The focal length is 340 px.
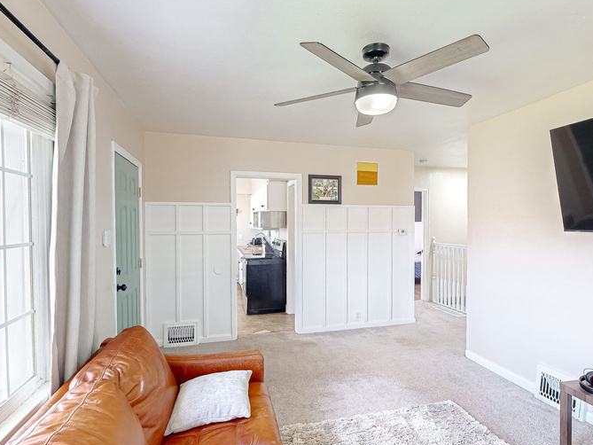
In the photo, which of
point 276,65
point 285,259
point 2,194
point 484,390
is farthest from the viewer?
point 285,259

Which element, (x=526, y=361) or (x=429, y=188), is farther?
(x=429, y=188)

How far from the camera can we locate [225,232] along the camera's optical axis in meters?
4.18

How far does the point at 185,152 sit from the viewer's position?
405 centimetres

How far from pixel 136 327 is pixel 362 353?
2.43 meters

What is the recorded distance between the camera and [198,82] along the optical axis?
2.53m

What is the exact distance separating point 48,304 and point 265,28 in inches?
68.9

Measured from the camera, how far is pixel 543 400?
2559 millimetres

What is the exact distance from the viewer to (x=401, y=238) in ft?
15.4

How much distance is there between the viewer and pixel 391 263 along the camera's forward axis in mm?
4675

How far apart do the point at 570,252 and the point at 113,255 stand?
3.47 meters

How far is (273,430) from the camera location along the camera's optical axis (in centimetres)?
164

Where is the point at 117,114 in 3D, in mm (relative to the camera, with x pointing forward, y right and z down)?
(2842, -1429, -867)

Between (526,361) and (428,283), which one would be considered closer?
(526,361)

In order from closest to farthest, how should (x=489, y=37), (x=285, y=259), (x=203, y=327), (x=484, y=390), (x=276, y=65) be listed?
(x=489, y=37)
(x=276, y=65)
(x=484, y=390)
(x=203, y=327)
(x=285, y=259)

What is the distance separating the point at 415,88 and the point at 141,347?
6.84ft

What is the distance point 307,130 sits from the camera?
3768mm

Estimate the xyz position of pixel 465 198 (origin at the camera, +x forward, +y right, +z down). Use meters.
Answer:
(6.29, 3.25, -0.46)

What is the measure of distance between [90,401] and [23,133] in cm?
121

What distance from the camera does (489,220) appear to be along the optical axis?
3228 millimetres

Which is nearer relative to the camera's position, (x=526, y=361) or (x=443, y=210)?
(x=526, y=361)

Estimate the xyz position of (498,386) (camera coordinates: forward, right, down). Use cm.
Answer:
(283, 177, 143)

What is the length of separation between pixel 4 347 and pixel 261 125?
276 cm
